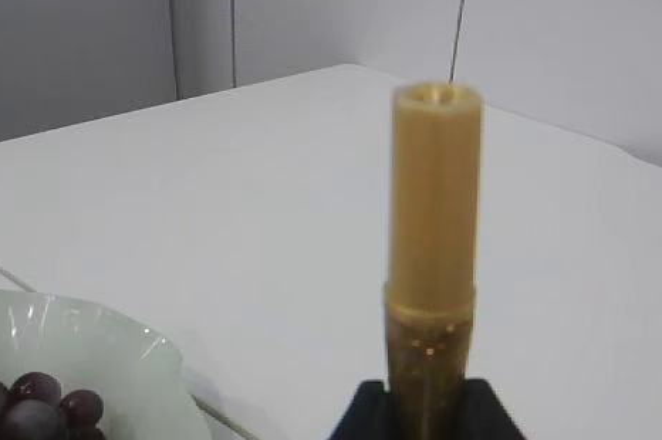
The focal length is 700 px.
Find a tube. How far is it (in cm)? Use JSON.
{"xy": [431, 224], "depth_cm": 9.5}
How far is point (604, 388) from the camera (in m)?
0.42
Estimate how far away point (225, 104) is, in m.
0.80
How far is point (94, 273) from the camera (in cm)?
47.6
